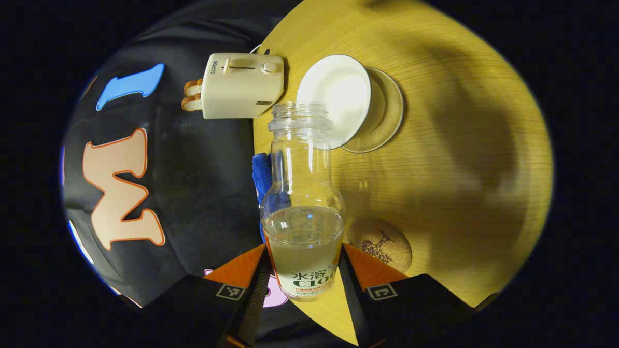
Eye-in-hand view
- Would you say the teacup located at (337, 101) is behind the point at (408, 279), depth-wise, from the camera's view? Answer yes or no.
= yes
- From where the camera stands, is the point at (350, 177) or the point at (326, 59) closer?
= point at (326, 59)
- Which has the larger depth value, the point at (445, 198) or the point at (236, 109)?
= point at (236, 109)
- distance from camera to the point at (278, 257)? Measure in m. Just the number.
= 0.099
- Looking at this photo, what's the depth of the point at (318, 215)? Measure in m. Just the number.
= 0.093
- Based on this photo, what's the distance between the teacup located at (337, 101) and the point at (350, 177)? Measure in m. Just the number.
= 0.091
